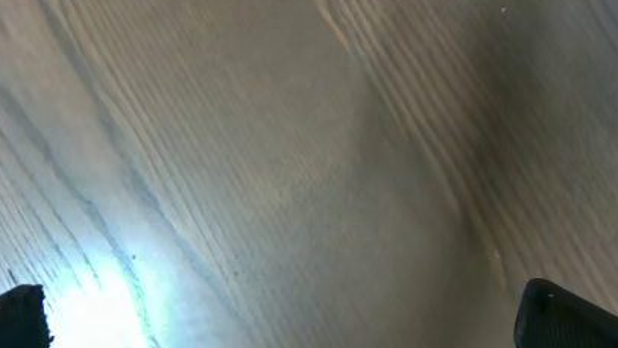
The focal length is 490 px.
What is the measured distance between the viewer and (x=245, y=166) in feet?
1.253

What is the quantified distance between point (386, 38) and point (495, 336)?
24.7 cm

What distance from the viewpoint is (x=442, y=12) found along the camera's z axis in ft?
1.331

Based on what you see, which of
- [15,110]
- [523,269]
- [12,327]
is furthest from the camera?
[523,269]

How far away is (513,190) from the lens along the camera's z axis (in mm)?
406

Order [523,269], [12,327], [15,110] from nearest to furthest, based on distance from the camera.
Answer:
[12,327] < [15,110] < [523,269]

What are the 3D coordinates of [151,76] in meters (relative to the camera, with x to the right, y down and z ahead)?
(-0.125, -0.077, 0.376)

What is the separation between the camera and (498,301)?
1.313ft

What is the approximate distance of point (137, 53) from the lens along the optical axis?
376mm

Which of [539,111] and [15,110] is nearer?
[15,110]

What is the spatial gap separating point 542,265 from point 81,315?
35.6 cm

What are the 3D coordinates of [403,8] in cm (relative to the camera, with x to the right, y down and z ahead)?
(7.7, -13.6, 40.2)

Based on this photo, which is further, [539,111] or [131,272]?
[539,111]

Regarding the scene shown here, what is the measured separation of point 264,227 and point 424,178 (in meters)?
0.131

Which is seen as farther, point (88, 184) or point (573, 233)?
point (573, 233)

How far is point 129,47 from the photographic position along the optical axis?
0.375 metres

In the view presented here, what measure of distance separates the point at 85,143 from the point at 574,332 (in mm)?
360

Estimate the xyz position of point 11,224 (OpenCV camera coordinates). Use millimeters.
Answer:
(-225, 38, 359)

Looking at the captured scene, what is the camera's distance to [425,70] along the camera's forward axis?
40.2 centimetres

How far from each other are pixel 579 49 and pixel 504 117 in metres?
0.089

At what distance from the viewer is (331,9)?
395mm

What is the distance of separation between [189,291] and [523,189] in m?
0.273

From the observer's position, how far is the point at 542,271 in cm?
40.5
